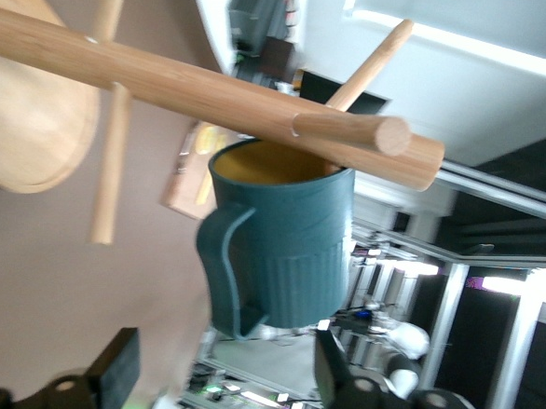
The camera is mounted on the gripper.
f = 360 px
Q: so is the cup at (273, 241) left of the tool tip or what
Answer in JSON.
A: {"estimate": false}
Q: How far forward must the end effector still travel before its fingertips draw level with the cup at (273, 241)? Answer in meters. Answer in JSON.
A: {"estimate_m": 0.014}
